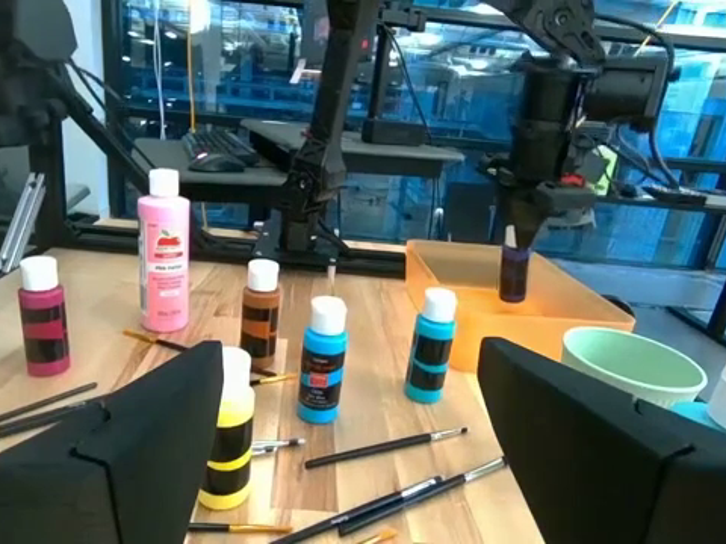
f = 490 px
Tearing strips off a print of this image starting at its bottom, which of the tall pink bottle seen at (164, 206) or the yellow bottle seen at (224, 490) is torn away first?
The yellow bottle.
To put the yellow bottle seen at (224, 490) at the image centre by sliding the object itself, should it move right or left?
Right.
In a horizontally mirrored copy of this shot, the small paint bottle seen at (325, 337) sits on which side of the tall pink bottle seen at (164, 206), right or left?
Left.
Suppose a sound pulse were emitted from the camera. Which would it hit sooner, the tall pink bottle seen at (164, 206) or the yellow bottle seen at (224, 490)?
The yellow bottle.
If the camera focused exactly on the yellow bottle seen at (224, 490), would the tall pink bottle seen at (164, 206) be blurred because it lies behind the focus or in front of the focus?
Behind the focus.
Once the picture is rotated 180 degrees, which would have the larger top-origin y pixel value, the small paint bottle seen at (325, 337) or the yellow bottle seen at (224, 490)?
The small paint bottle.
